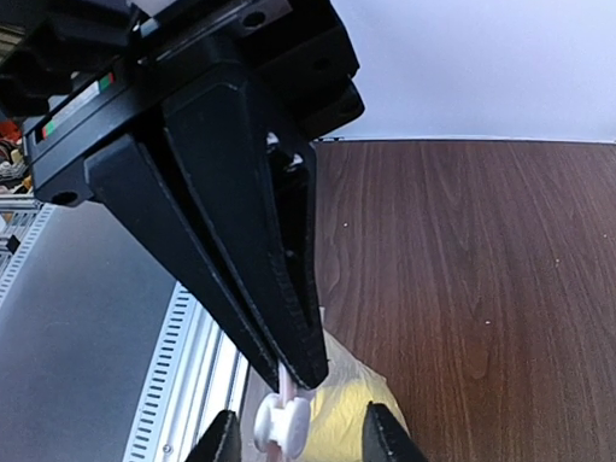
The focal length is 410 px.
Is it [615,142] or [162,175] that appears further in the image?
[615,142]

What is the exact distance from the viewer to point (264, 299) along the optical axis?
0.092m

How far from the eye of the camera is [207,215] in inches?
3.50

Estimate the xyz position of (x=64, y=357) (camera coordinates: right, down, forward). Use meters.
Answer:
(-0.339, 0.183, 0.487)

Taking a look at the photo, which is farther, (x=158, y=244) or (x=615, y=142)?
(x=615, y=142)

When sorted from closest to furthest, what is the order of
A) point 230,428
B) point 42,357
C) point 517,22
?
point 230,428, point 42,357, point 517,22

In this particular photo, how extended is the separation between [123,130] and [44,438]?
528mm

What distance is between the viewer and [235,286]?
0.314 feet

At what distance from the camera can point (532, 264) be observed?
50.7 centimetres

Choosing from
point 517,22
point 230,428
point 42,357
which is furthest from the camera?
point 517,22

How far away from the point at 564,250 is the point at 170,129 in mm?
590

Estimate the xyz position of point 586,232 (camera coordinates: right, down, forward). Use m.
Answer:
(0.426, 0.008, 0.528)

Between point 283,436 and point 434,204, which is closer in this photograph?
point 283,436

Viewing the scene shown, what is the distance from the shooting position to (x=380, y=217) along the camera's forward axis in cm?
59.8

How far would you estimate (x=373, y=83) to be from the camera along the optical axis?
2.235ft

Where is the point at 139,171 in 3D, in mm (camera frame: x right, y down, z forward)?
(-39, -13, 88)

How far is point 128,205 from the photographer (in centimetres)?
9.0

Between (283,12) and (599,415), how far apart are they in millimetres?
513

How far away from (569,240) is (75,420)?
724 mm

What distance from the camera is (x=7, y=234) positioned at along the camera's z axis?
2.085 feet

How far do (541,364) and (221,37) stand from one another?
48.9 cm

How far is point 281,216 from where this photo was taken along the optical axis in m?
0.124

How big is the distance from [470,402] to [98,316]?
502 millimetres
